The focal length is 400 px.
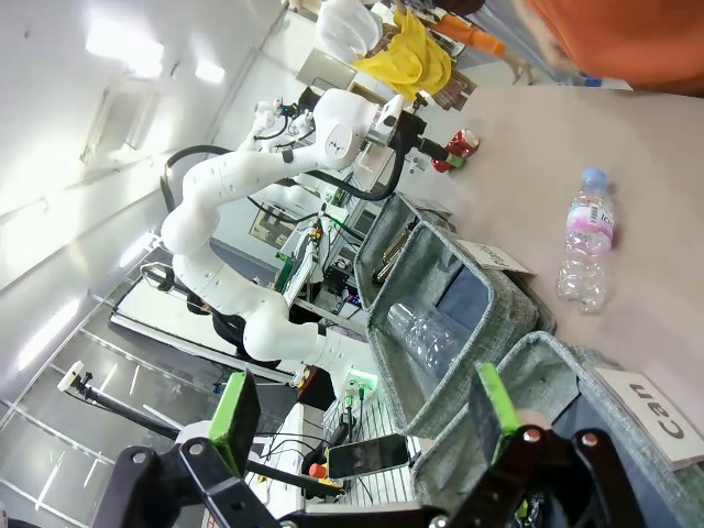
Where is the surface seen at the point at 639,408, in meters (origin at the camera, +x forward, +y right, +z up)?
(0.219, 0.203, -0.097)

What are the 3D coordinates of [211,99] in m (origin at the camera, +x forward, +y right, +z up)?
(4.438, -1.758, 2.136)

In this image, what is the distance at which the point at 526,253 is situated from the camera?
0.53 metres

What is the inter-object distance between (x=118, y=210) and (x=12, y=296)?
1.51 metres

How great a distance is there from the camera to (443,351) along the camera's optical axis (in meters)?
0.59

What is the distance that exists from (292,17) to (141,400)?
5432 mm

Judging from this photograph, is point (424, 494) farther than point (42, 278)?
No

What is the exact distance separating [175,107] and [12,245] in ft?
7.50

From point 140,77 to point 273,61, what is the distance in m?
3.04

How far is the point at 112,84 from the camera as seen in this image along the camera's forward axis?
2.34 metres

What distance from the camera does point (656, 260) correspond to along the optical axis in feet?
1.03

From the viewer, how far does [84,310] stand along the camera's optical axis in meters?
3.38

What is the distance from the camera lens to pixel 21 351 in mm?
2456

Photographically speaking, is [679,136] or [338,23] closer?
[679,136]

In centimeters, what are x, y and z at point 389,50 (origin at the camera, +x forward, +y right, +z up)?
(215.7, 22.2, 134.0)

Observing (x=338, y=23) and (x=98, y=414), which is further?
(x=98, y=414)

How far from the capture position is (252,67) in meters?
5.16

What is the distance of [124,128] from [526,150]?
331.3 cm

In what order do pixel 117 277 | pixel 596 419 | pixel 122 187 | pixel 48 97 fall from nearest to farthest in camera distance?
pixel 596 419
pixel 48 97
pixel 122 187
pixel 117 277

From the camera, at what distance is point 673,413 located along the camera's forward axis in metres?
0.23

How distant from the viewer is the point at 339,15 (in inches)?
80.62

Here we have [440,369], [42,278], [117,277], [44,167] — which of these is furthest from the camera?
[117,277]

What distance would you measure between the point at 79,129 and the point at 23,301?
1.41 meters
